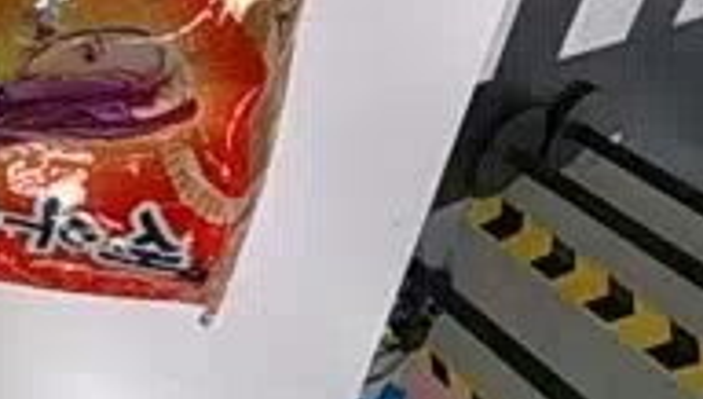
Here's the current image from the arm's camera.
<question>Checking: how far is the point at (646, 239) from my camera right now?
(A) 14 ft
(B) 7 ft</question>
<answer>(B) 7 ft</answer>
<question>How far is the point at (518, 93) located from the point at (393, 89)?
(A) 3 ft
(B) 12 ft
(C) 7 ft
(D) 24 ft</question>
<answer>(C) 7 ft</answer>
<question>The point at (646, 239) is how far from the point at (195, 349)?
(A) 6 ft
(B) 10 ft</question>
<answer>(A) 6 ft</answer>
